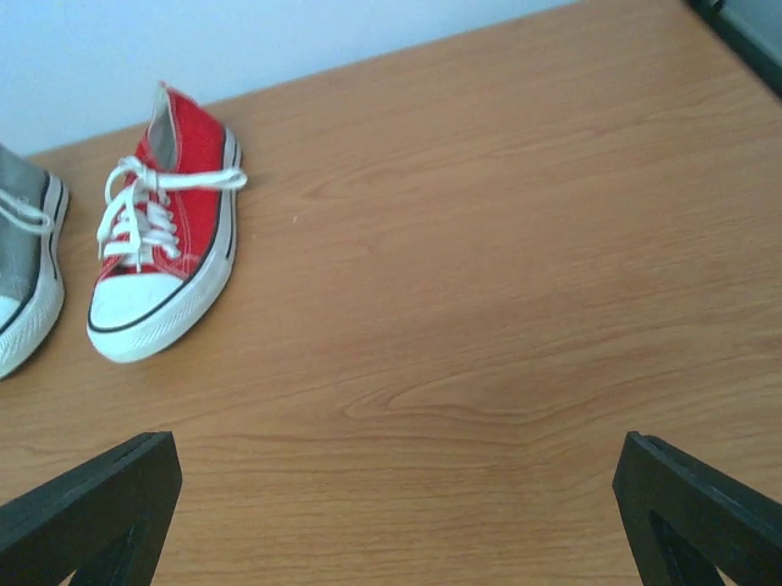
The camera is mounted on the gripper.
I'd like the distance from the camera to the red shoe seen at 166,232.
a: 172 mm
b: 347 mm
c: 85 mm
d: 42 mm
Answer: b: 347 mm
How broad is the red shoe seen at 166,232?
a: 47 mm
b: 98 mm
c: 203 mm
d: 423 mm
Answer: b: 98 mm
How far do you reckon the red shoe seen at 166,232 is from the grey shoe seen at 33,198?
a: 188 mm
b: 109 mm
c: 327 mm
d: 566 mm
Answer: a: 188 mm
